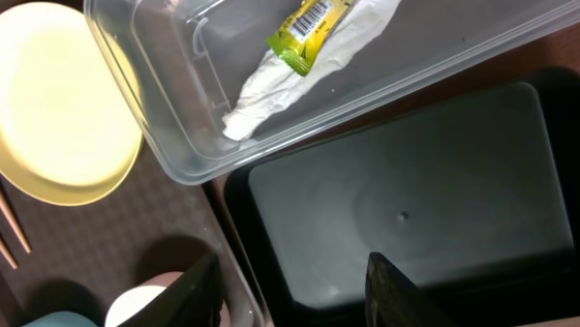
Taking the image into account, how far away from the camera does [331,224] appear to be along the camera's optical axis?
0.307 m

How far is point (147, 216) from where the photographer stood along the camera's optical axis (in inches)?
13.25

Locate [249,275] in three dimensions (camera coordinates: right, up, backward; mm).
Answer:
(-40, -110, -332)

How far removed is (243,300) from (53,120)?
260 millimetres

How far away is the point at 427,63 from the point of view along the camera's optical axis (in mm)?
264

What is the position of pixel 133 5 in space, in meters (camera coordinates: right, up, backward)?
(-0.102, 0.103, -0.216)

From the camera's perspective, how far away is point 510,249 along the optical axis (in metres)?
0.285

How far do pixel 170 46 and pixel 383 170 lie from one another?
0.201 metres

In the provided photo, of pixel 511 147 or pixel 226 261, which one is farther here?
pixel 226 261

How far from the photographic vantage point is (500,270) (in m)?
0.290

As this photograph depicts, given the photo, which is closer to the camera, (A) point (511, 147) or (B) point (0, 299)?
(A) point (511, 147)

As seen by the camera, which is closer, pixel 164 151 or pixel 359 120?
pixel 164 151

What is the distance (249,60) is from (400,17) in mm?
127

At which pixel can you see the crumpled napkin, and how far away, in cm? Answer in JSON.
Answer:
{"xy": [271, 89], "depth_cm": 26.7}

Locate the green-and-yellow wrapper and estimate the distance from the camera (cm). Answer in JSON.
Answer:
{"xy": [317, 17], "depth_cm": 22.9}

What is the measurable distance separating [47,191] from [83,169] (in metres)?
0.044

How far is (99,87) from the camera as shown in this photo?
311mm

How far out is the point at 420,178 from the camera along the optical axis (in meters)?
0.285

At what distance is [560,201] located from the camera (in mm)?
270
